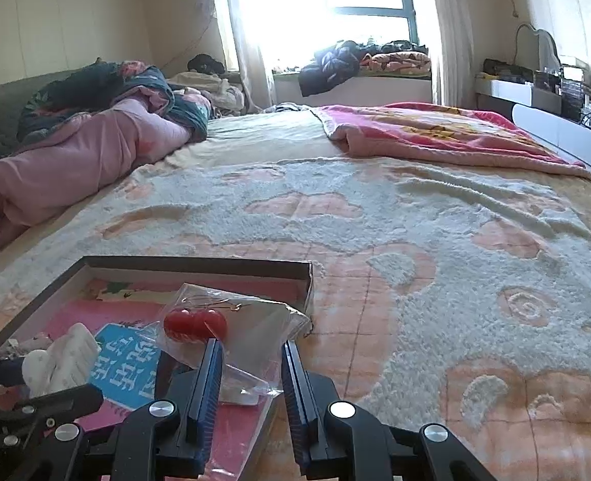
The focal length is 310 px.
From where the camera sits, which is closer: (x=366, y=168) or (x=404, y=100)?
(x=366, y=168)

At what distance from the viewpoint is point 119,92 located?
99.5 cm

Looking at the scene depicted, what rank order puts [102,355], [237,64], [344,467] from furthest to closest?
[237,64]
[102,355]
[344,467]

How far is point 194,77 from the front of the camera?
2.088 meters

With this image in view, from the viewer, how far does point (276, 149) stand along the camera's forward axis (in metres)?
0.820

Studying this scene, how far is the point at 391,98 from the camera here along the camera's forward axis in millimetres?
2428

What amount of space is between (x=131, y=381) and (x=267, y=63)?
2.666 m

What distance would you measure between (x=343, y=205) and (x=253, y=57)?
2.327 metres

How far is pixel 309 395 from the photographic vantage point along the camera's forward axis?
0.083 meters

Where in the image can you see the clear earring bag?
[238, 345]

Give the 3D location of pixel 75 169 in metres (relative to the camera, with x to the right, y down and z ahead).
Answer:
(-0.550, -0.200, 0.643)

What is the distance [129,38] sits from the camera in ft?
6.626

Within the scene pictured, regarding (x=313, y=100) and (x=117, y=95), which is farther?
(x=313, y=100)

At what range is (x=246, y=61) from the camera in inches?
88.39

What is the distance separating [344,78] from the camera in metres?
2.396

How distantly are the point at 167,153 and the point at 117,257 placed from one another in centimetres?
73.9

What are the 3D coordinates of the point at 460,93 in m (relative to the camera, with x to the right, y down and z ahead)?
(1.456, -1.277, 2.210)

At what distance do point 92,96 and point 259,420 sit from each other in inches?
53.60
